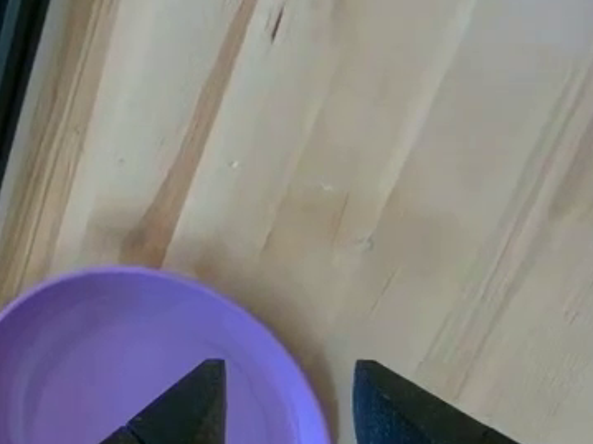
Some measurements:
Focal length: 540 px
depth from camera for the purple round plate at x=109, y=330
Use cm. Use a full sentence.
The purple round plate sits 27.9cm from the camera.
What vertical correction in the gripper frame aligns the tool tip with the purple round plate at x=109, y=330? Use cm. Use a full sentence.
The up/down offset of the purple round plate at x=109, y=330 from the tool axis, in the gripper's own frame, is 5.9cm down.
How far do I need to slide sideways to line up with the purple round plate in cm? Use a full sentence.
In the left-right direction, the purple round plate is displaced from the claw by 8.3cm left.
